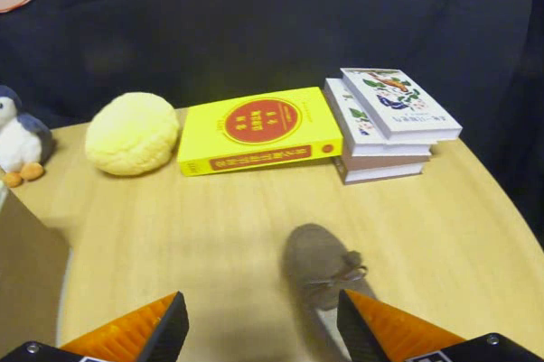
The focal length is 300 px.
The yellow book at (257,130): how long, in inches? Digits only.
10.3
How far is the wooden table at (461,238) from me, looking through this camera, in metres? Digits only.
0.371
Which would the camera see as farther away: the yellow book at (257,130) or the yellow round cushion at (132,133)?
yellow book
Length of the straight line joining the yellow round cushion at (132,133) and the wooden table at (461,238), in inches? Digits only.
21.2
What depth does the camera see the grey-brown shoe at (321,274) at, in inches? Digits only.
11.0
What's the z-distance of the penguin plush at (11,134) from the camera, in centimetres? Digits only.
41.6
